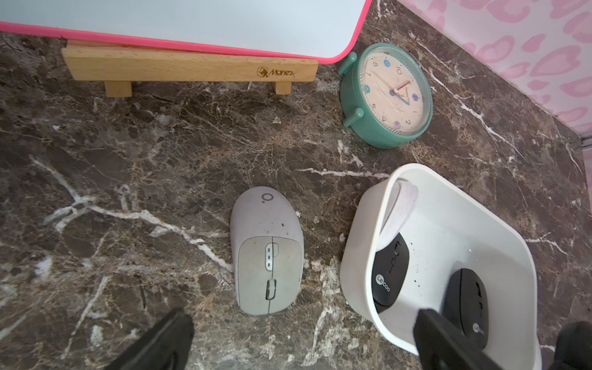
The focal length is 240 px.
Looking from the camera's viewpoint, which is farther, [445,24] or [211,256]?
[445,24]

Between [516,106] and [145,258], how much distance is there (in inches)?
26.33

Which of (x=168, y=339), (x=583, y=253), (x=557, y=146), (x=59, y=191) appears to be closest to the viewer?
(x=168, y=339)

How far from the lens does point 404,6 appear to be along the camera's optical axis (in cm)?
39.8

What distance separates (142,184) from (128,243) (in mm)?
47

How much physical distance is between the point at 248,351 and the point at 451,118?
42.3 cm

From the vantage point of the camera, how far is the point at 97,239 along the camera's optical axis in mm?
191

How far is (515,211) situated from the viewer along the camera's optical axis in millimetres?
400

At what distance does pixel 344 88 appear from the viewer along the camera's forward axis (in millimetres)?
297

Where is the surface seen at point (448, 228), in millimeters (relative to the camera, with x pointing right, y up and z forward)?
(210, -56, 318)

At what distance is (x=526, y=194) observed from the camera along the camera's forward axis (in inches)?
16.67

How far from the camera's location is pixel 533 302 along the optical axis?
268 mm

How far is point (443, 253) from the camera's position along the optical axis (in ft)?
1.041

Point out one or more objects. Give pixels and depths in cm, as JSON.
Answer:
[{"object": "grey mouse", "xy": [267, 249], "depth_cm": 19.9}]

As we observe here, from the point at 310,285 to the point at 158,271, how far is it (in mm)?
140

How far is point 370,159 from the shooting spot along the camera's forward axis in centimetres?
30.5

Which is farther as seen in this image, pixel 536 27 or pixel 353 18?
pixel 536 27

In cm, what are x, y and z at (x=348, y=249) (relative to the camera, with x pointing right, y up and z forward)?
(5.5, -6.3, 24.6)
